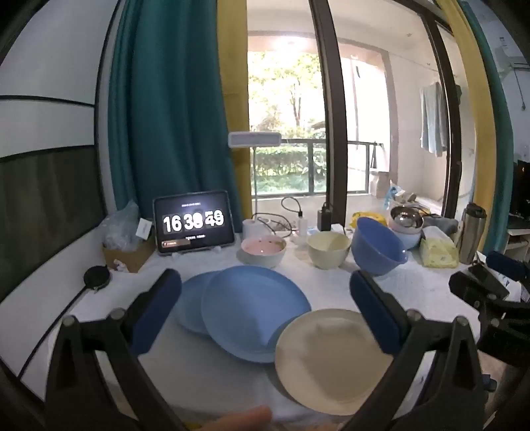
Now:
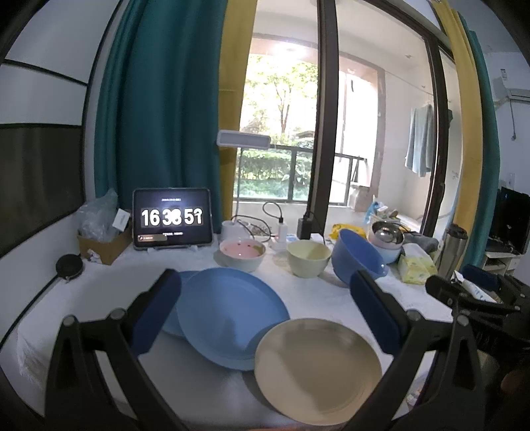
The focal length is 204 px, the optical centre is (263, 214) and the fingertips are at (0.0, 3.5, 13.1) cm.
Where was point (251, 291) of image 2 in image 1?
[273, 286]
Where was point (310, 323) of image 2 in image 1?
[330, 313]
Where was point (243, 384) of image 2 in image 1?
[266, 377]
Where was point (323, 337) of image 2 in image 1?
[343, 327]
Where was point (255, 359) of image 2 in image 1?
[276, 352]
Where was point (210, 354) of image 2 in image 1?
[233, 349]
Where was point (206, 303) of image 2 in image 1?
[229, 301]
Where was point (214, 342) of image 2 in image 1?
[237, 338]
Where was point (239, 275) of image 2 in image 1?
[260, 271]
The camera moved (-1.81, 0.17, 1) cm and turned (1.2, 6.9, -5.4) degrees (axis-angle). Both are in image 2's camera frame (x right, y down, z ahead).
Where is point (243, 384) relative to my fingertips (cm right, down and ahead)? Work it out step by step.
In image 1: (266, 377)
Lens distortion: too large to triangulate
Depth ≈ 21.0 cm
Right of the camera ≈ -2.7 cm
Down from the camera ≈ 23.9 cm
From the fingertips = (right, down, depth) − fingertips = (-2.7, 23.9, 21.0) − (0.0, 3.5, 13.1) = (-2.7, 20.4, 7.9) cm
Between the fingers? no
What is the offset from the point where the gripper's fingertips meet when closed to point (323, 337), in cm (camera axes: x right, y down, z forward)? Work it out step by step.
In image 1: (343, 327)
Lens distortion: too large to triangulate
Depth ≈ 29.3 cm
Right of the camera ≈ 10.4 cm
Down from the camera ≈ 21.3 cm
From the fingertips = (right, down, depth) − fingertips = (10.4, 21.3, 29.3) − (0.0, 3.5, 13.1) = (10.4, 17.8, 16.2) cm
Between the fingers? no
